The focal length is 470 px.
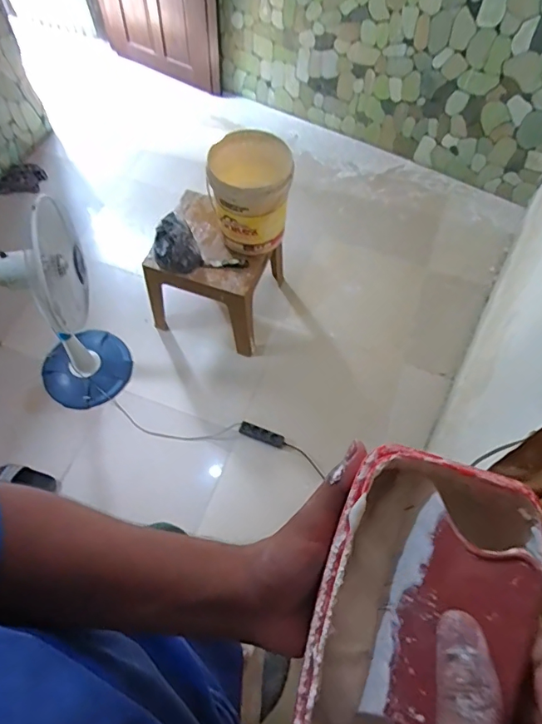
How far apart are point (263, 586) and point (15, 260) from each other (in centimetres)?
148.0

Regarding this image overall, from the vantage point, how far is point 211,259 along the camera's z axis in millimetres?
1940

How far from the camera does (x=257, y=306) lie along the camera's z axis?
90.29 inches

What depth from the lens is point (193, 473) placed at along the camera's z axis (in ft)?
6.938

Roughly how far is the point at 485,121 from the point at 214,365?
190.4 centimetres

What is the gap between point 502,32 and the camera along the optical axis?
2.143m

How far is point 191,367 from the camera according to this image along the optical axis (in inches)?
88.51

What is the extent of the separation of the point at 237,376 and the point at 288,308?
0.433m

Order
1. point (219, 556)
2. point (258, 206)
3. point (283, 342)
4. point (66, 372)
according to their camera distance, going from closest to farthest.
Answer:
point (219, 556)
point (258, 206)
point (66, 372)
point (283, 342)

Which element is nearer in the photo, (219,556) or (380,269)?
(219,556)

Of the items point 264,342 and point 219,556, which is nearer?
point 219,556

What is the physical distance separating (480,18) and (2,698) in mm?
2791

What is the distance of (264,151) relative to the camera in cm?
169.5

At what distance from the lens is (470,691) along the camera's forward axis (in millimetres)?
168

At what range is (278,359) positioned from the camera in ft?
7.206

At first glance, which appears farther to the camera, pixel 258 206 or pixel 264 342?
pixel 264 342

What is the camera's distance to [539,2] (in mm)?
1976

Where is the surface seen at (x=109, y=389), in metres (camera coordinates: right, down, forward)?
(-0.744, 0.128, 2.156)

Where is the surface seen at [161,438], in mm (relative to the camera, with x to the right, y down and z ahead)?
(-499, 351, 2138)

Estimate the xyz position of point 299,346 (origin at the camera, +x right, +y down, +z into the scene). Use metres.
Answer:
(0.135, -0.073, 2.211)

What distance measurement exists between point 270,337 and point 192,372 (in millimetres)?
430

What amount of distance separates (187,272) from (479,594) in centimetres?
180.7

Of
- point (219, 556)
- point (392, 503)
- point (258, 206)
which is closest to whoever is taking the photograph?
point (392, 503)
